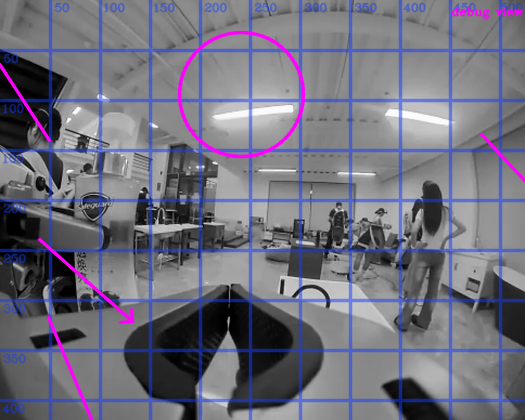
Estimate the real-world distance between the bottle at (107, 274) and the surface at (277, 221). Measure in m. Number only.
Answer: 5.47
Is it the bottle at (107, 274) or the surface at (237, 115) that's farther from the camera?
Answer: surface at (237, 115)
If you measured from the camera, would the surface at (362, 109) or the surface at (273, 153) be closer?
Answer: surface at (362, 109)
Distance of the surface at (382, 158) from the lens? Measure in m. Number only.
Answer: 4.03
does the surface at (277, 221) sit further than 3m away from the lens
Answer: Yes.
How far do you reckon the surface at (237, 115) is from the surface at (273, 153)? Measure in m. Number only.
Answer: 2.43
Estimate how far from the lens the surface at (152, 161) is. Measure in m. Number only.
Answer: 5.44
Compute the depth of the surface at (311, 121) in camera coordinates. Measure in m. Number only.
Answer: 2.72
